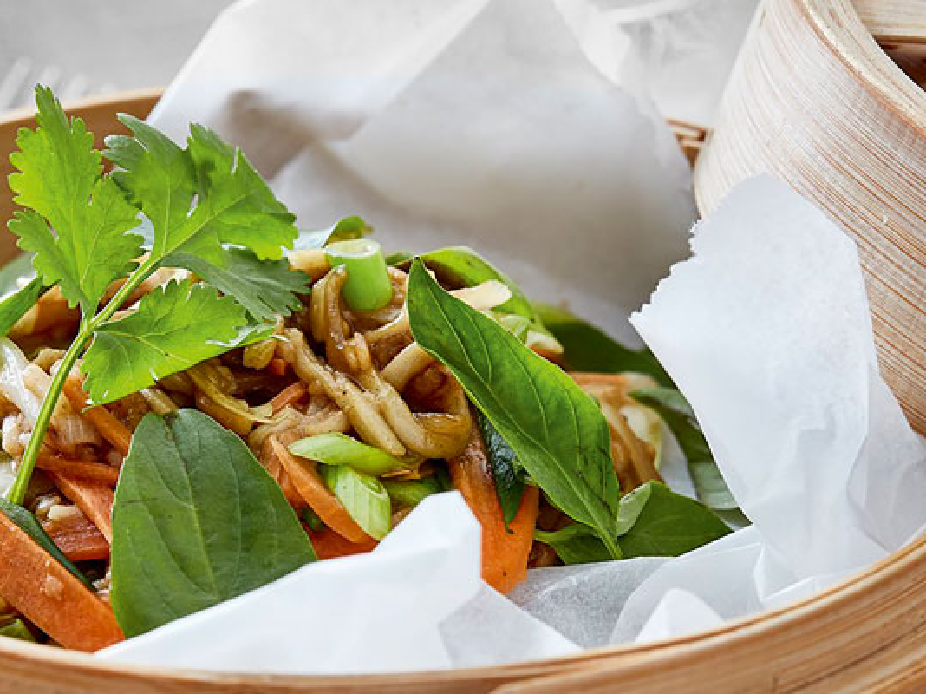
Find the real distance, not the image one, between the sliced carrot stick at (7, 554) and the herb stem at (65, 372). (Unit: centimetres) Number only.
3
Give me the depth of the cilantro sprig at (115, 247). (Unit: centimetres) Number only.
33
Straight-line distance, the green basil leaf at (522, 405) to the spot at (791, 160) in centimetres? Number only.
6
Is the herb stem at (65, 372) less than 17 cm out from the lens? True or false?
false
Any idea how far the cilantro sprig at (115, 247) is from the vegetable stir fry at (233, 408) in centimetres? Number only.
3
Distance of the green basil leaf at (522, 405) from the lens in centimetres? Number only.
34
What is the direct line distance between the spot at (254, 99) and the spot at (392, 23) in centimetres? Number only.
3
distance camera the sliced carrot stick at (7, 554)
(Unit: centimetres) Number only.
32
